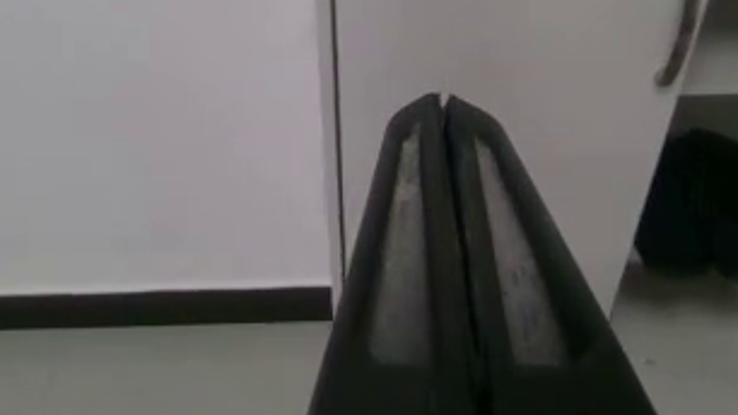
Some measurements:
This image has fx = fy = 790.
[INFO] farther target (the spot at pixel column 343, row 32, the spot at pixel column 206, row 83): The spot at pixel column 206, row 83
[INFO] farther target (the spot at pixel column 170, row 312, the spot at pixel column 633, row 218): The spot at pixel column 170, row 312
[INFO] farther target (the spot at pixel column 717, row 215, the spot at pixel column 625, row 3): The spot at pixel column 717, row 215
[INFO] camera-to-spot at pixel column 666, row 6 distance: 45 cm
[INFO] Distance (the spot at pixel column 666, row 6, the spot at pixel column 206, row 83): 46 cm
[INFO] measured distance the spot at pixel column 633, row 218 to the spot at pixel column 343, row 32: 27 cm
